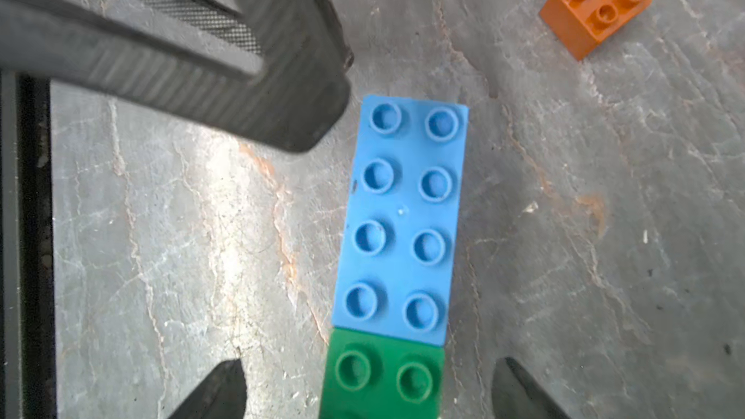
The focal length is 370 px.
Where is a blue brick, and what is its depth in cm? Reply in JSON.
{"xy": [398, 217], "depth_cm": 10.3}
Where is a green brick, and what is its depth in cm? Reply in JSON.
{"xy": [377, 414], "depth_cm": 9.5}
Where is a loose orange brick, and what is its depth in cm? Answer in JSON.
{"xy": [594, 4], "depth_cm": 17.1}
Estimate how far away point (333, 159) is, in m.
0.19
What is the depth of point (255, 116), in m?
0.06
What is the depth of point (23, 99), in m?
0.20
